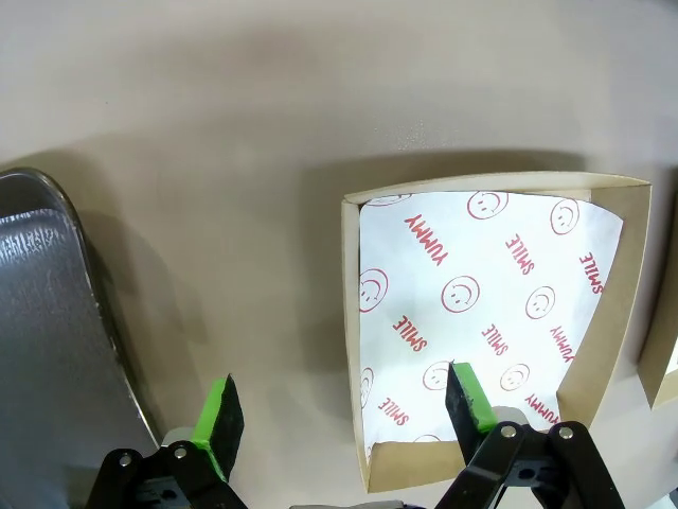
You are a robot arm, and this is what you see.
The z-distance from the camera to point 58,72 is 114 millimetres.
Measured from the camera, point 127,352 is 159 millimetres away.
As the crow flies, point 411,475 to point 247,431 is 86 millimetres.
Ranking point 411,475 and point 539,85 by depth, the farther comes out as point 411,475.
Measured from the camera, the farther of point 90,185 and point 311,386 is point 311,386.
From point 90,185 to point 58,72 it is 52 millimetres.
